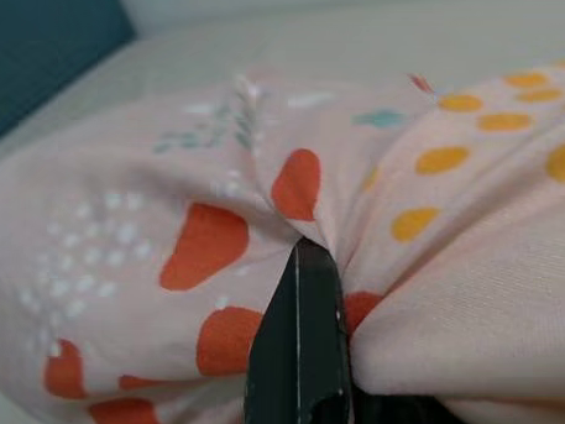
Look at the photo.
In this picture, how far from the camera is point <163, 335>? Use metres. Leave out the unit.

0.121

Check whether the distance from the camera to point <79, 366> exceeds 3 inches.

yes

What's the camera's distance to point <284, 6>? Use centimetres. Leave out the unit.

86.2

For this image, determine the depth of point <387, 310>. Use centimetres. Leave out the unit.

7.5

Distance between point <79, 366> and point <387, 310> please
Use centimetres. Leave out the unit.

9.4

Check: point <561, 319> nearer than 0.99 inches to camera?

no

